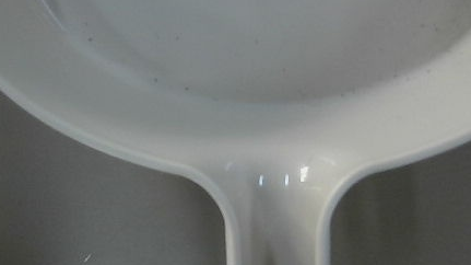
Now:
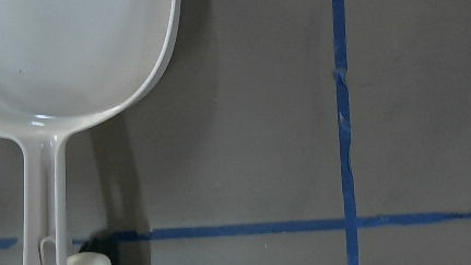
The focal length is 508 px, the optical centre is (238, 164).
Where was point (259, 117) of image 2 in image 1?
out of view
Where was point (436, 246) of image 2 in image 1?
out of view
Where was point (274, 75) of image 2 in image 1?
out of view
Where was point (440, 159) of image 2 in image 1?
out of view
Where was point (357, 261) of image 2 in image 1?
out of view
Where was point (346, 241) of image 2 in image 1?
out of view
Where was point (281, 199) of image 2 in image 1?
out of view
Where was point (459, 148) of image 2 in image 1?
out of view
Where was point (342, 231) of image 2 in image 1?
out of view
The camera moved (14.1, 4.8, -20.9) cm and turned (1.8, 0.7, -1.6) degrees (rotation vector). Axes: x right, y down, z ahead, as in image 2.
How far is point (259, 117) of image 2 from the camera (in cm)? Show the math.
Match in image 1: out of view, so can't triangulate
Estimated depth ≈ 44.3 cm
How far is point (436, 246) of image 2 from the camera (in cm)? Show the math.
Match in image 1: out of view, so can't triangulate
Estimated depth ≈ 43.8 cm
